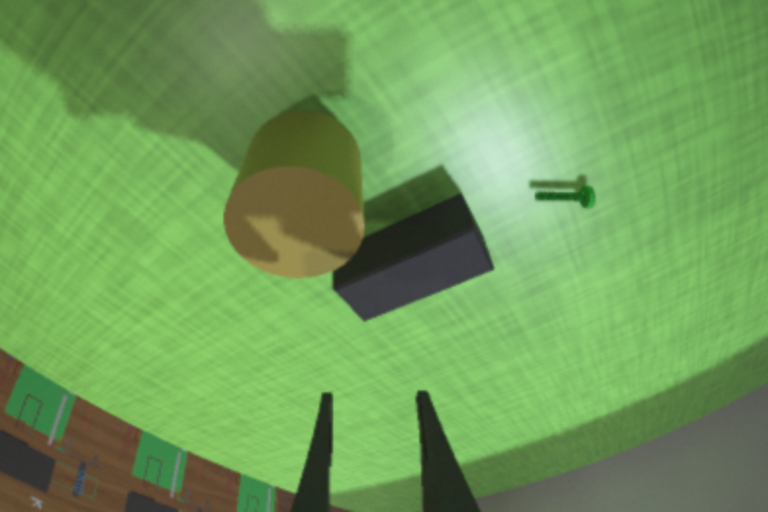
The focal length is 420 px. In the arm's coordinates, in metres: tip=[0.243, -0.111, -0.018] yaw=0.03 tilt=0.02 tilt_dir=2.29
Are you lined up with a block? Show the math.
Block: at (414, 259)
Where the gripper would land: (367, 227)
Offset right in the picture ≈ 0.017 m
Offset up in the picture ≈ 0.004 m
Picture right, in the arm's axes = (cos(yaw), sin(yaw)) = (cos(0.03), sin(0.03)) = (1.000, 0.030)
Picture up, in the arm's axes = (-sin(yaw), cos(yaw)) = (-0.030, 1.000)
Move = offset right * picture right + offset up * picture up = 0.017 * (1.000, 0.030) + 0.004 * (-0.030, 1.000) = (0.017, 0.005) m
Goal = tip + move = (0.243, -0.111) + (0.017, 0.005) = (0.260, -0.106) m
Distance to move = sqrt(0.017^2 + 0.005^2) = 0.018 m
Lined up (within 0.02 m)? 0.018 < 0.02, so yes
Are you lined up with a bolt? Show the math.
Bolt: at (580, 195)
Where the gripper would land: (367, 227)
Offset right in the picture ≈ 0.087 m
Offset up in the picture ≈ 0.026 m
Picture right, in the arm's axes = (cos(yaw), sin(yaw)) = (cos(0.03), sin(0.03)) = (1.000, 0.030)
Picture up, in the arm's axes = (-sin(yaw), cos(yaw)) = (-0.030, 1.000)
Move = offset right * picture right + offset up * picture up = 0.087 * (1.000, 0.030) + 0.026 * (-0.030, 1.000) = (0.086, 0.029) m
Goal = tip + move = (0.243, -0.111) + (0.086, 0.029) = (0.329, -0.082) m
Distance to move = sqrt(0.086^2 + 0.029^2) = 0.091 m
Lined up (within 0.02 m)? 0.091 >= 0.02, so no
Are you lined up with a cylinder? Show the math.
Cylinder: at (298, 197)
Where the gripper would land: (367, 227)
Offset right in the picture ≈ -0.022 m
Offset up in the picture ≈ 0.042 m
Picture right, in the arm's axes = (cos(yaw), sin(yaw)) = (cos(0.03), sin(0.03)) = (1.000, 0.030)
Picture up, in the arm's axes = (-sin(yaw), cos(yaw)) = (-0.030, 1.000)
Move = offset right * picture right + offset up * picture up = -0.022 * (1.000, 0.030) + 0.042 * (-0.030, 1.000) = (-0.023, 0.041) m
Goal = tip + move = (0.243, -0.111) + (-0.023, 0.041) = (0.220, -0.070) m
Distance to move = sqrt((-0.023)^2 + 0.041^2) = 0.047 m
Lined up (within 0.02 m)? 0.047 >= 0.02, so no
